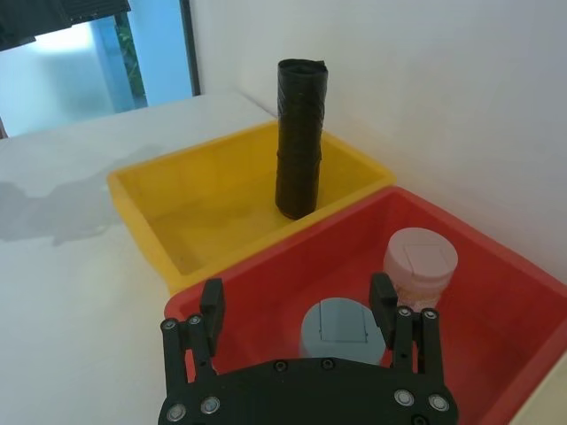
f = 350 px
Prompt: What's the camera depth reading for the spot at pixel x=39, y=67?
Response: 1.778 m

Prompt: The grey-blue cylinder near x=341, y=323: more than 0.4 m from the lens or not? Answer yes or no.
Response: no

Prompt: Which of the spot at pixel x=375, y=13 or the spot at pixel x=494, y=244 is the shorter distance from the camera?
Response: the spot at pixel x=494, y=244

